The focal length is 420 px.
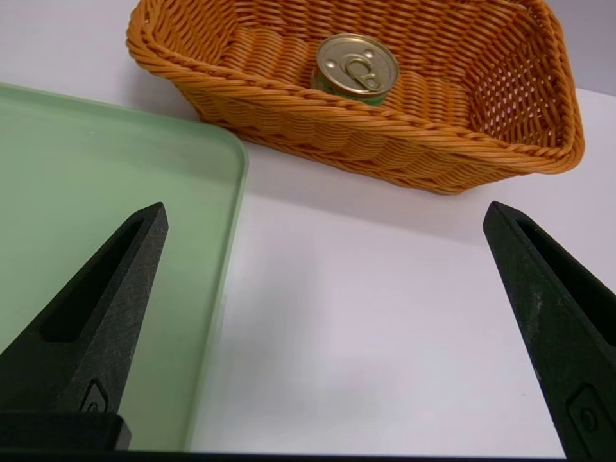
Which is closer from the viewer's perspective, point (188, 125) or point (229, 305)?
point (229, 305)

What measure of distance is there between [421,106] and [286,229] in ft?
0.57

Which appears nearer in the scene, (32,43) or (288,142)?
(288,142)

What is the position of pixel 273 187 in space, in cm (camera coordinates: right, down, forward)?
(-2.7, -3.3, 31.6)

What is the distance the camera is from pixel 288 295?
27.5 centimetres

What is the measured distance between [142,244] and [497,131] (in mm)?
320

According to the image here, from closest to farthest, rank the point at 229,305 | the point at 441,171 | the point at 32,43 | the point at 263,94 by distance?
the point at 263,94
the point at 229,305
the point at 441,171
the point at 32,43

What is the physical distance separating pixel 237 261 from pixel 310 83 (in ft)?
0.54

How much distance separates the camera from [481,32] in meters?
0.37

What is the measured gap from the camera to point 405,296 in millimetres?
292

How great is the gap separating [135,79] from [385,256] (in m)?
0.25

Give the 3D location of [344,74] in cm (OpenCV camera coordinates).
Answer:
(2.7, -12.0, 32.2)

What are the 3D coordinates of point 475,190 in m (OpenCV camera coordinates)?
(0.139, -0.034, 0.354)

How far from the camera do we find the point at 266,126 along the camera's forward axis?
11.60 inches

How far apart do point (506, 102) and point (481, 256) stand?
0.429ft

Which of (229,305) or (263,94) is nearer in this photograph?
(263,94)

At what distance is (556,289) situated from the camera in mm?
87

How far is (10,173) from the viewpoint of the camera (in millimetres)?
276

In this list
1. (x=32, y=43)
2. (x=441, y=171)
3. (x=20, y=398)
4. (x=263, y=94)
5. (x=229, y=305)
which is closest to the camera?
(x=20, y=398)

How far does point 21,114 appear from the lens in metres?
0.30

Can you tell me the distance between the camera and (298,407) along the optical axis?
0.24m

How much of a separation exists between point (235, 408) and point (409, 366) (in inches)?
4.42

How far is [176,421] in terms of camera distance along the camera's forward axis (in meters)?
0.22
